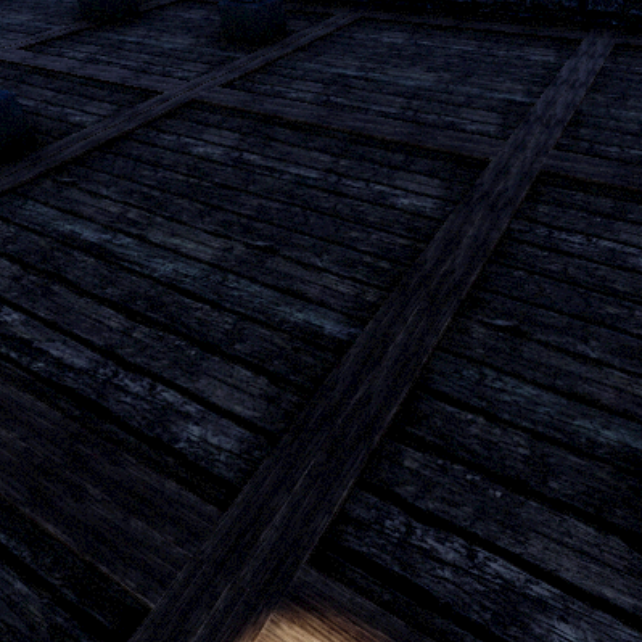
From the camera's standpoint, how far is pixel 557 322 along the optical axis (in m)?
2.22

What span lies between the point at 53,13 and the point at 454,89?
20.3 feet

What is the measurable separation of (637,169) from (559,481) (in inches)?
91.4

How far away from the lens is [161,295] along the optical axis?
2579 mm

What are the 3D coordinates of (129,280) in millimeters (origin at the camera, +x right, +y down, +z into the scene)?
(-961, -217, 2681)

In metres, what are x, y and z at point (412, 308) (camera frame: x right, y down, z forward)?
(0.42, -0.07, 2.31)

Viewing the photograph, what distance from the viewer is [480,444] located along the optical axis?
6.02 ft

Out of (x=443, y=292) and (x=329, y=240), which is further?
(x=329, y=240)

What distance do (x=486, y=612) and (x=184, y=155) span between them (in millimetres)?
3314

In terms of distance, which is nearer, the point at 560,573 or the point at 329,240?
the point at 560,573

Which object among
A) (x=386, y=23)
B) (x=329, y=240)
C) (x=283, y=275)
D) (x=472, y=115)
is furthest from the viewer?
(x=386, y=23)

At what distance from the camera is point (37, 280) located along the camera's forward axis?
2.74 metres

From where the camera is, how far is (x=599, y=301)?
229 cm

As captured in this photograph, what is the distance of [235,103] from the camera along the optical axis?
4.26 m

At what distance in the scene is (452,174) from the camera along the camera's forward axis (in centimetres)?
322

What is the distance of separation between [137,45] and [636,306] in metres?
5.89

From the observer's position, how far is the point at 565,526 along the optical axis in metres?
1.61

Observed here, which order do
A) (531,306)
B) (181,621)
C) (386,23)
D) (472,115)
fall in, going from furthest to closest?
(386,23) → (472,115) → (531,306) → (181,621)

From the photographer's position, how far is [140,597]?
1.57 metres

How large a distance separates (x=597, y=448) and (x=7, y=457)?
6.82 ft

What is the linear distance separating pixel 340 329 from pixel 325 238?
723mm

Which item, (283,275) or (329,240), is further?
(329,240)

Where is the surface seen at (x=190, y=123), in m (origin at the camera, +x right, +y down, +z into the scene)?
(-1.03, -1.60, 4.10)
